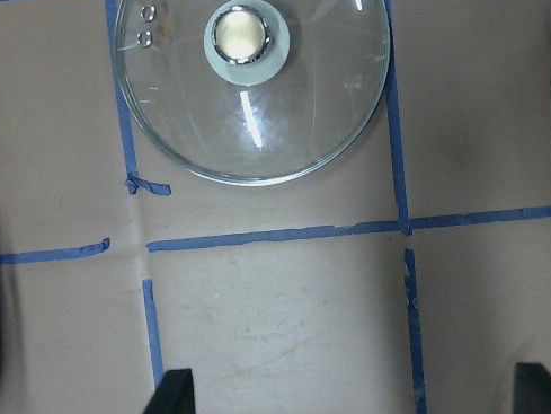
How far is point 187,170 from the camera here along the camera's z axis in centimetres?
47.7

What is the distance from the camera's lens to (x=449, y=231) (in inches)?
17.90

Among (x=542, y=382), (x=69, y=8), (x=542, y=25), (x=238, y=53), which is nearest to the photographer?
(x=542, y=382)

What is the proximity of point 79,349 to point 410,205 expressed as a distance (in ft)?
1.10

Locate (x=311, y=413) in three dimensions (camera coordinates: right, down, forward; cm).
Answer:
(3.4, 19.1, 48.9)

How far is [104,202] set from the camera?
488mm

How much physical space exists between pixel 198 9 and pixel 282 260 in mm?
233

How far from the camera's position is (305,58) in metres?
0.45

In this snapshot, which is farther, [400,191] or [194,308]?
[194,308]

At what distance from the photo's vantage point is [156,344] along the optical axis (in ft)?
1.64

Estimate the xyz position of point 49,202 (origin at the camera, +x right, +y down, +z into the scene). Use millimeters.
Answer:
(-207, -4, 494)

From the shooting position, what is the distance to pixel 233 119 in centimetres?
46.5

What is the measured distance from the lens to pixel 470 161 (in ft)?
1.46

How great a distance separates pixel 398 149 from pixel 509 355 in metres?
0.21

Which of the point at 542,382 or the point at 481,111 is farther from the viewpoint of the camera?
the point at 481,111

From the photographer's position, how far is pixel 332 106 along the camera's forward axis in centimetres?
45.3

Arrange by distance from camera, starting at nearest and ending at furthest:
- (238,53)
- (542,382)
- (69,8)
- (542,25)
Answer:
(542,382), (238,53), (542,25), (69,8)

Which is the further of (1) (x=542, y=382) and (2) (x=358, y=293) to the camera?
(2) (x=358, y=293)

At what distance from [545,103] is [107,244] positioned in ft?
1.34

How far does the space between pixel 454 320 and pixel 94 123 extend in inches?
14.60

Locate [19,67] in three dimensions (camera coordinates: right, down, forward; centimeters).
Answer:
(-23.0, -12.7, 48.2)

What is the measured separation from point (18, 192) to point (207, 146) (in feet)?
0.60

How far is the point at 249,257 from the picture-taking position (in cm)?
47.9
